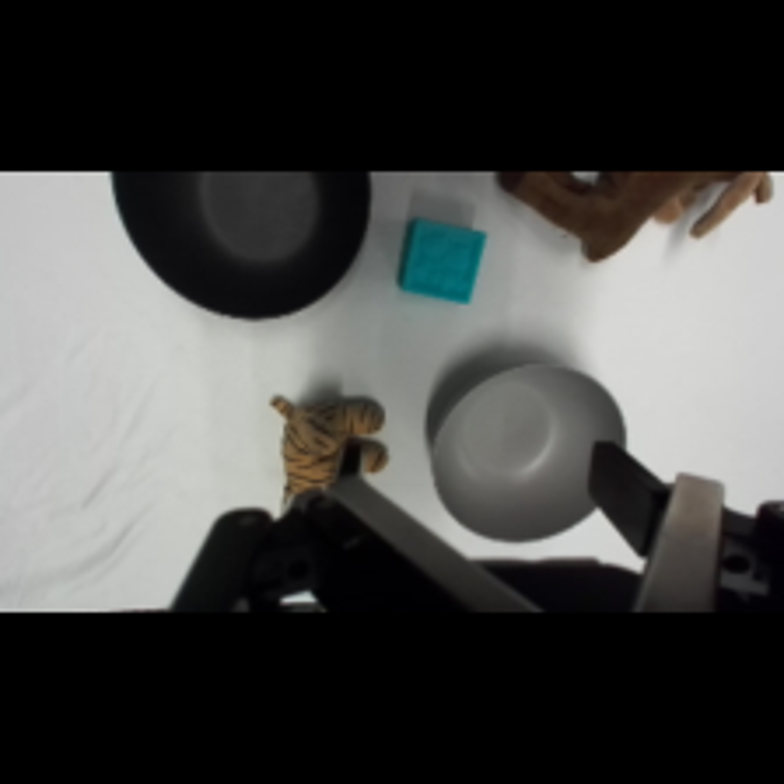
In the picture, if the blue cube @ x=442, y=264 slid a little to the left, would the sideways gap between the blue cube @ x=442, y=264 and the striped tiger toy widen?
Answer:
No.
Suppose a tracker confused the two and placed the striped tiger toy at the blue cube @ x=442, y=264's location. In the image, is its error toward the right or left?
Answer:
Right.
